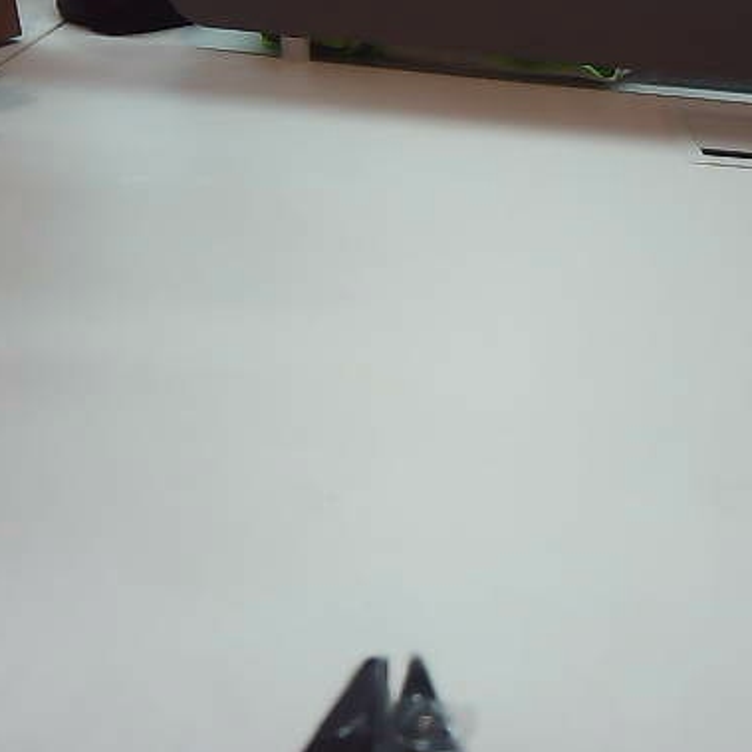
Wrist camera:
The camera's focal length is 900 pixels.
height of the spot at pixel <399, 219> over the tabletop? Its height is 0.0 centimeters.
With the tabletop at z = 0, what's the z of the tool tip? The drop is 14.2 centimeters.
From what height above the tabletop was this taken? It's 22.6 centimeters up.
